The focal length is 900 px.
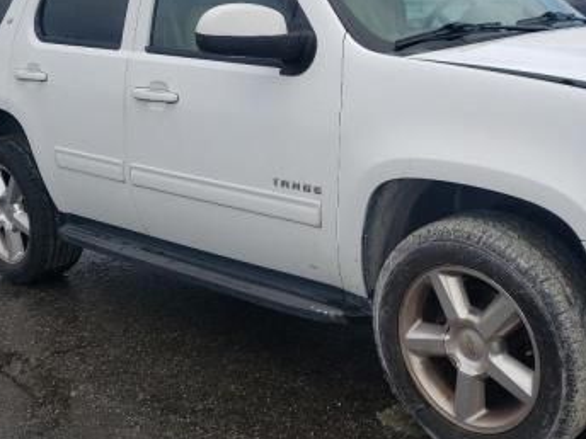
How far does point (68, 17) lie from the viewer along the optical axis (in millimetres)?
4377

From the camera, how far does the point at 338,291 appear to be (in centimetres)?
342

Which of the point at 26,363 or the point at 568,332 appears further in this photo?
the point at 26,363

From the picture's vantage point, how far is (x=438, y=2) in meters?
3.49

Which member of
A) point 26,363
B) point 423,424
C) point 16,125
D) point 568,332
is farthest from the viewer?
point 16,125

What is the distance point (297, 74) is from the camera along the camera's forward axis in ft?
10.6

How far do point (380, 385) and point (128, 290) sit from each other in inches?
76.3

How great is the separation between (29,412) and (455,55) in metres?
2.14

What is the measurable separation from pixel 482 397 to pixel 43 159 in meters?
2.63

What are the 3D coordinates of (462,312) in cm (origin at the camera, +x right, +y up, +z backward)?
(55, -30, -290)

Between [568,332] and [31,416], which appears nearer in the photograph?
[568,332]

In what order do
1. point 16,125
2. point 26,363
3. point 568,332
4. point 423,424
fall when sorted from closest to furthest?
point 568,332 < point 423,424 < point 26,363 < point 16,125

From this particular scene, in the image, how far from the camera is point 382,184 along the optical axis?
3.05 meters

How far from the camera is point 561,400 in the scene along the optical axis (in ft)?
8.69

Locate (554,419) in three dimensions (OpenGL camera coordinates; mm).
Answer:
(793, -608, -2691)

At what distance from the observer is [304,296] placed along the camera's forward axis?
3423mm

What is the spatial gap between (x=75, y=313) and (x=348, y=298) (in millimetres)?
1917

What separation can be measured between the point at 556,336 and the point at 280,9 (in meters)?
1.63

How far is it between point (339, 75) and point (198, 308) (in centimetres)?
197

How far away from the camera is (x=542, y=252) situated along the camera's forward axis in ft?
8.76

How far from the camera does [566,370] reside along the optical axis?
2.62 metres

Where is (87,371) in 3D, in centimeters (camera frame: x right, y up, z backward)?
(-87, -65, -400)

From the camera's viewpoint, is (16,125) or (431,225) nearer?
(431,225)
